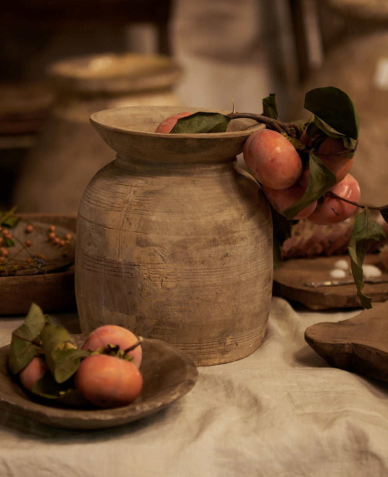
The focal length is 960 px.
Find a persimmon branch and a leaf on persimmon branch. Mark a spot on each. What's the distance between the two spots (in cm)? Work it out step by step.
Persimmon branch: pixel (268, 122), depth ≈ 112.6 cm
Leaf on persimmon branch: pixel (201, 123), depth ≈ 110.4 cm
Offset across the image ≈ 7.8 cm
Depth offset = 112.6 - 110.4 = 2.2 cm
Total distance = √(offset across the image² + depth offset²) = √(7.8² + 2.2²) = 8.1 cm
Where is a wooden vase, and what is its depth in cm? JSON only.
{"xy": [174, 240], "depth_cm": 107.7}
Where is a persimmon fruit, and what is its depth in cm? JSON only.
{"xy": [108, 380], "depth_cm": 95.1}
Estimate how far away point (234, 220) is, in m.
1.099
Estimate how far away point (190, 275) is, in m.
1.082
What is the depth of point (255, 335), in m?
1.165
